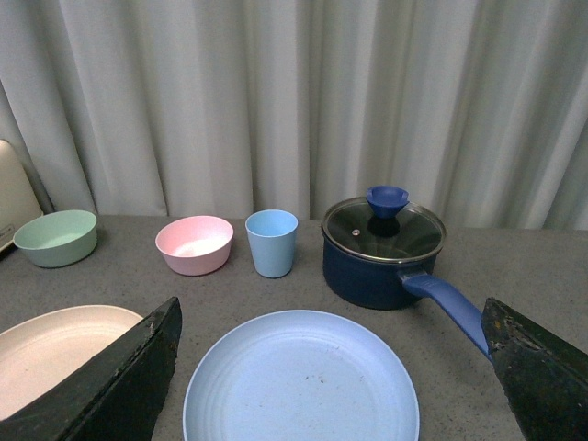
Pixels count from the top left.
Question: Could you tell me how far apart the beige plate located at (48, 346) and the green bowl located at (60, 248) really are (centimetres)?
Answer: approximately 18.4 cm

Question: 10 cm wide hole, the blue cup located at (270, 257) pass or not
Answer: yes

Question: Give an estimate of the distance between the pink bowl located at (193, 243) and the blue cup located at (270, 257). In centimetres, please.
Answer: approximately 16.5 cm

